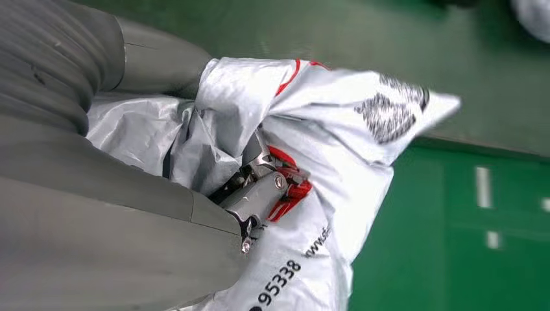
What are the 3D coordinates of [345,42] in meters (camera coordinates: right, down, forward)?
(0.053, -0.088, 0.210)

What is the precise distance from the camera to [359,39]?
21.3 cm

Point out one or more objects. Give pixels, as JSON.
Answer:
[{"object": "crumpled parcel", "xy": [338, 162]}]

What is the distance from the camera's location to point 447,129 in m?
0.237

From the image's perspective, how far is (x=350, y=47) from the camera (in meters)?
0.211

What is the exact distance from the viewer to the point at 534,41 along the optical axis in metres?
0.277

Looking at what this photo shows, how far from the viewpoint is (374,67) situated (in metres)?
0.216

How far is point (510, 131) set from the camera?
261mm

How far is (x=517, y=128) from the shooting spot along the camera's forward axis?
26.5 centimetres

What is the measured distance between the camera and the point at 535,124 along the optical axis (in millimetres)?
273
